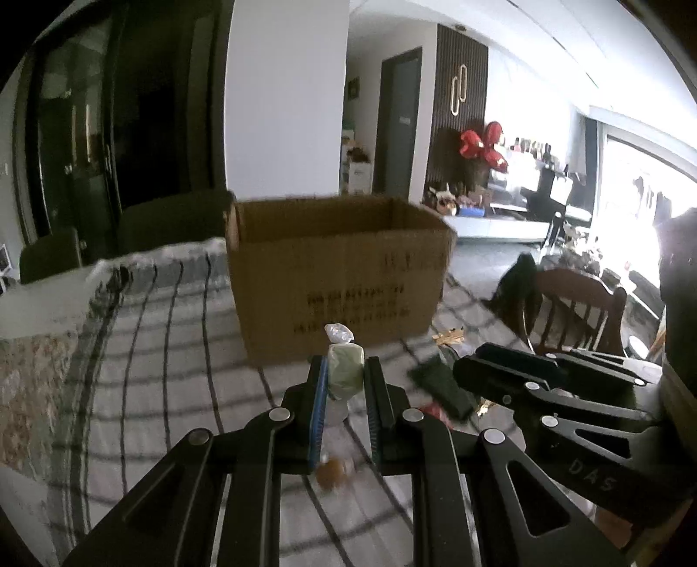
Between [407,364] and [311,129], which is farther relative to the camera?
[311,129]

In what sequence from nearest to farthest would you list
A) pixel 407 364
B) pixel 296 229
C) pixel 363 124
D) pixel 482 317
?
pixel 407 364, pixel 296 229, pixel 482 317, pixel 363 124

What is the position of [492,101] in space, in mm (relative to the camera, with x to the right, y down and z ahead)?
(1521, -2016, 1915)

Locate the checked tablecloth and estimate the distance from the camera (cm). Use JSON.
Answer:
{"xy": [165, 349], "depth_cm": 28.7}

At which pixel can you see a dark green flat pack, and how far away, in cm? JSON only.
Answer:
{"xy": [440, 384], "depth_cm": 26.7}

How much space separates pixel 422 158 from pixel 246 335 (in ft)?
8.403

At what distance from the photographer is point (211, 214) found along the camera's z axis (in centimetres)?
60.2

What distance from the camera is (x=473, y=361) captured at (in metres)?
0.129

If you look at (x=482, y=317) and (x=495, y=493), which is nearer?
(x=495, y=493)

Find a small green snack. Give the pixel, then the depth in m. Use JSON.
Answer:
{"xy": [345, 365], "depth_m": 0.118}

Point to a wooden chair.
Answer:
[579, 305]

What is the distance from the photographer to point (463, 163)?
2256 mm

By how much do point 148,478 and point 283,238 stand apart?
32.9 centimetres

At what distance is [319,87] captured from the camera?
3.335 ft

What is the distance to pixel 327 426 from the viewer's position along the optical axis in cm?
23.1

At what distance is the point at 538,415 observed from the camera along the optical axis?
0.269 feet

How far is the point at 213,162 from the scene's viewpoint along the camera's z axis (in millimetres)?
1062

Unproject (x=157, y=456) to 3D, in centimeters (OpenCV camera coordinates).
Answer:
(-17.7, 15.1, 17.2)

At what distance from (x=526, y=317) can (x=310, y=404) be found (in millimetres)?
540

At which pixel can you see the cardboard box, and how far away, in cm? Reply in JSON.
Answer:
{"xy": [340, 271], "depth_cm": 23.8}

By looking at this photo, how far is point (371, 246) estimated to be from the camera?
0.766ft

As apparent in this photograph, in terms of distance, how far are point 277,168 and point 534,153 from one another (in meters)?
3.079
